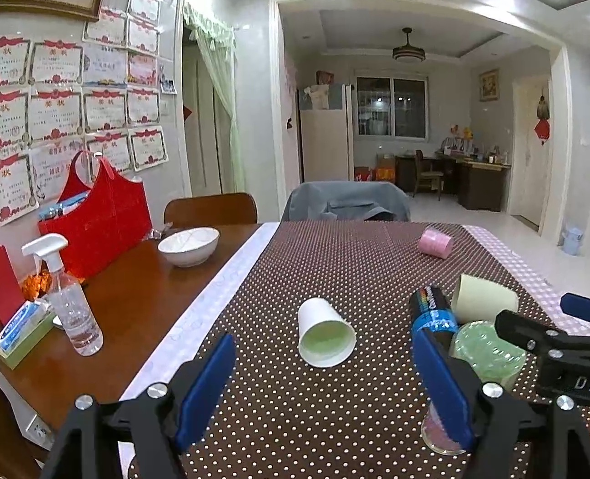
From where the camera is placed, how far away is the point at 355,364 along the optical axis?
33.4 cm

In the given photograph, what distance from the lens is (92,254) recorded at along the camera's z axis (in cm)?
67.4

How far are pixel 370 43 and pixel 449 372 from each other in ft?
16.32

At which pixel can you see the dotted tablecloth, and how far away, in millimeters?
(321,411), 269 millimeters

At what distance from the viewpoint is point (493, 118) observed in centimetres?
336.1

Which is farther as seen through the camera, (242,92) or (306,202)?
(242,92)

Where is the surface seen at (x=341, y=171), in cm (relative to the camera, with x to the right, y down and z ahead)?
(65.0, -98.2, 388.3)

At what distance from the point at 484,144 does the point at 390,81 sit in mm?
2024

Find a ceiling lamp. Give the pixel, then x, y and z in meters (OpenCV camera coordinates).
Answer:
(408, 52), at (1.434, -2.563, 2.937)

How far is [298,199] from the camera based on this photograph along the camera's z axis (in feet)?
3.71

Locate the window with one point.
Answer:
(391,108)

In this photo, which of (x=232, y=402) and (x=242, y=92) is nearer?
(x=232, y=402)

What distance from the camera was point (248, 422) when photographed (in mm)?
260

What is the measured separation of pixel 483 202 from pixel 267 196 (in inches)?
121.69

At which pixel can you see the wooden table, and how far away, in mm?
(139,283), 600 mm

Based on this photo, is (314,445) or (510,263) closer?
(314,445)

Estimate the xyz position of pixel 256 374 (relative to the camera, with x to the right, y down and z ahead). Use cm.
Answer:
(-5.3, 17.3, 33.2)

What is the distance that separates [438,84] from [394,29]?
1672 millimetres

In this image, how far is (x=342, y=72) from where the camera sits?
426.7 centimetres

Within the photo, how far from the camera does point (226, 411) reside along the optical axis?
0.28m

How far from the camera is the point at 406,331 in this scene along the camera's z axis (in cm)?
38.1
